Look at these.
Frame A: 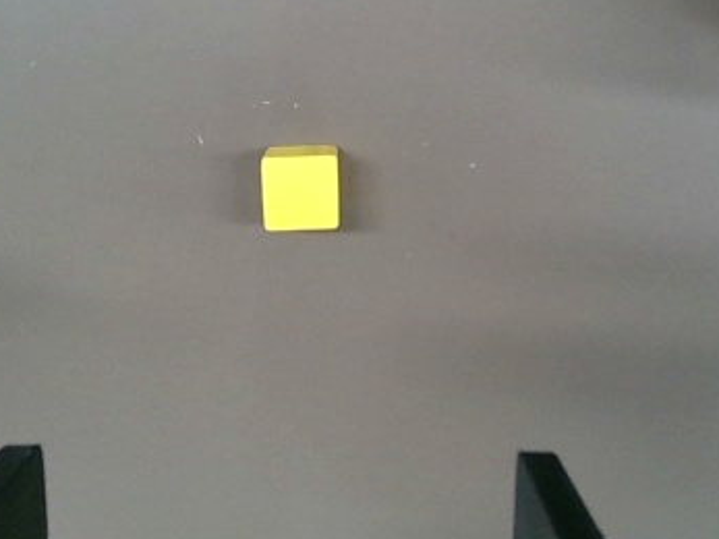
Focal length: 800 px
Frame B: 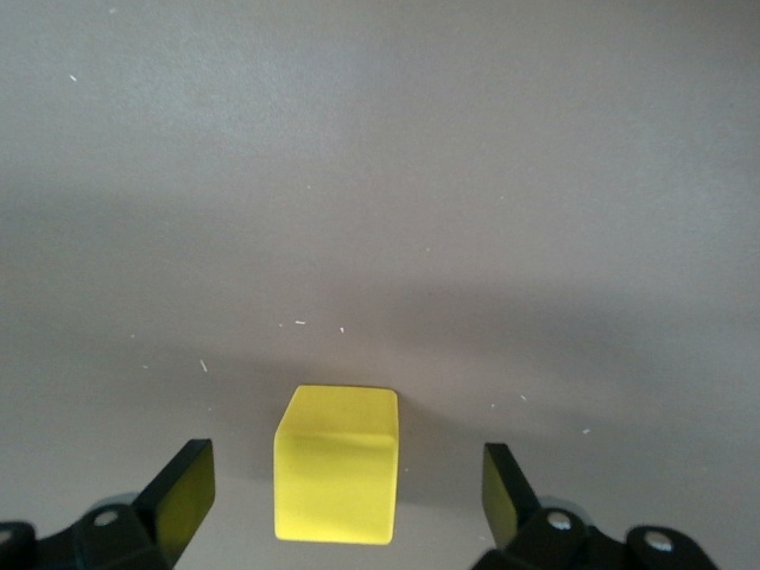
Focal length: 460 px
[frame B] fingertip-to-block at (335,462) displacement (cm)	left by 0.6, down by 0.3, forward by 0.0
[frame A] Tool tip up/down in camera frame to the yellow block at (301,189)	up
